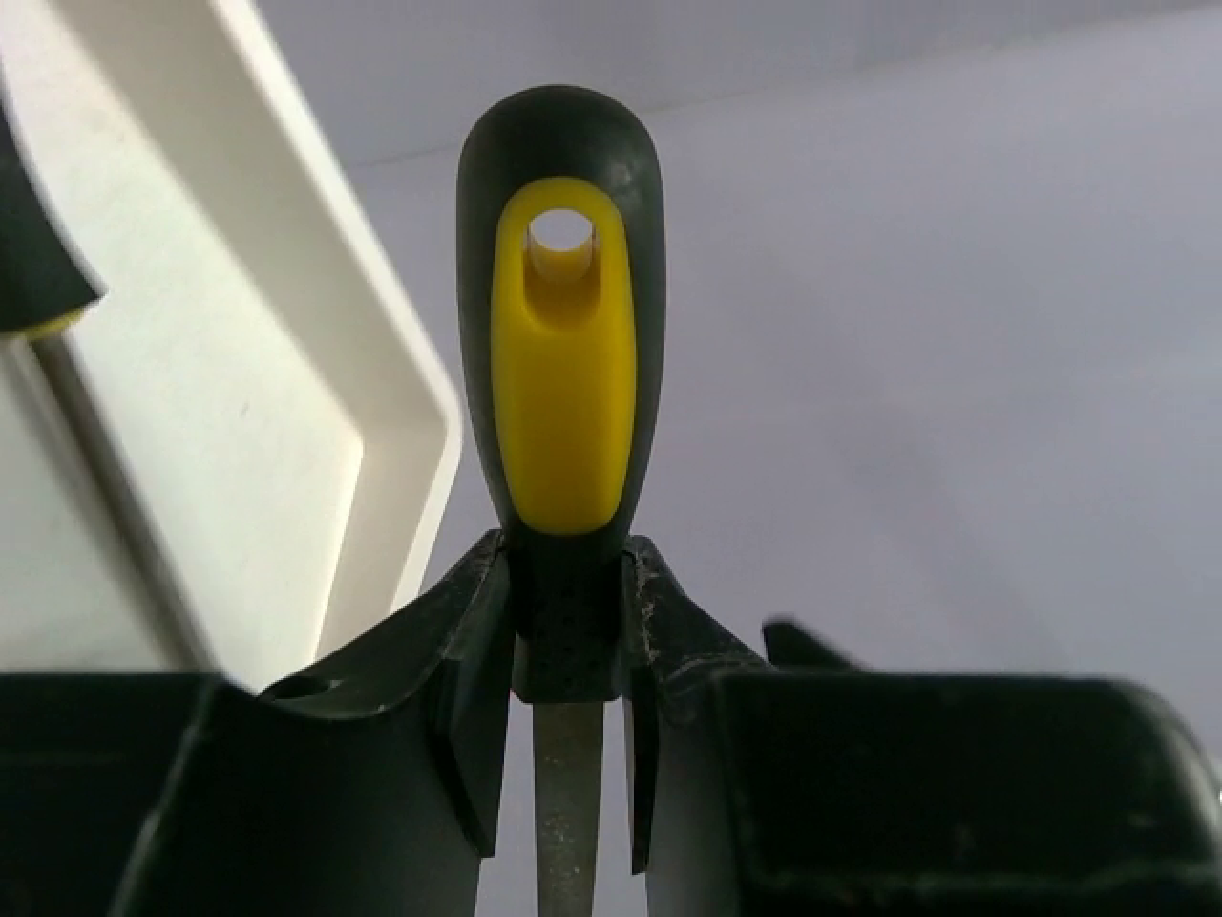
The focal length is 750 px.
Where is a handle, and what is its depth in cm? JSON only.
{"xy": [562, 329], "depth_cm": 9.7}
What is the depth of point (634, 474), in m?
0.12
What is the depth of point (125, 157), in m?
0.19
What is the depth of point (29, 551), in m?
0.15
